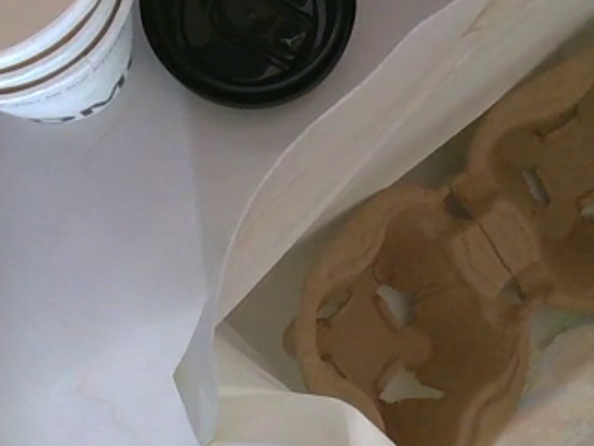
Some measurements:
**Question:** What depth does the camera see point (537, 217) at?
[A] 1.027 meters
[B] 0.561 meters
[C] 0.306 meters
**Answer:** C

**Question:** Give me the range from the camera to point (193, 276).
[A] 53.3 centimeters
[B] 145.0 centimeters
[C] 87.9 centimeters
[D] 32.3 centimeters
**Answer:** D

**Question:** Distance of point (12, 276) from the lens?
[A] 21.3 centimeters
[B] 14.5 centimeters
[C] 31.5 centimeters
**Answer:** C

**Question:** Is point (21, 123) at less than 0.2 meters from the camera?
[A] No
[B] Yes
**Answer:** A

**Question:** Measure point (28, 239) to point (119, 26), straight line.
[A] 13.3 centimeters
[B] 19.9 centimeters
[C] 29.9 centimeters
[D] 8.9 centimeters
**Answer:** A

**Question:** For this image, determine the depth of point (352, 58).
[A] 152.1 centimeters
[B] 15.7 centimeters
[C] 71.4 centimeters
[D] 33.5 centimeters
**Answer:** D

